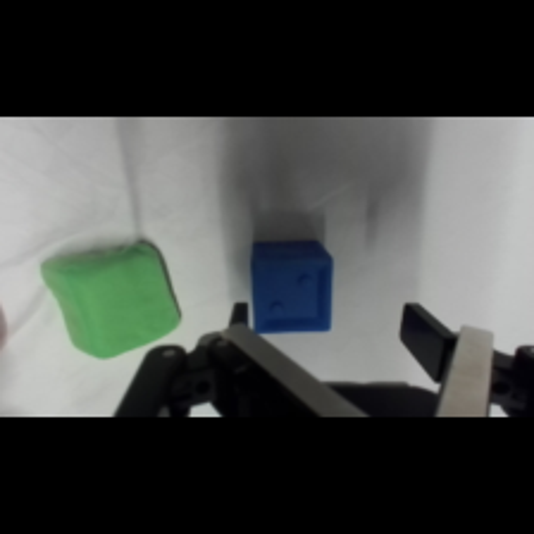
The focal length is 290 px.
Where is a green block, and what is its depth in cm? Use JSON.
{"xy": [113, 303], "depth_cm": 20.8}
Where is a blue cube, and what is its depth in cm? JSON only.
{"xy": [292, 282], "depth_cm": 18.5}
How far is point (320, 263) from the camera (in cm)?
18.2
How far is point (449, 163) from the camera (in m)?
0.21
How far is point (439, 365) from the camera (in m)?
0.12
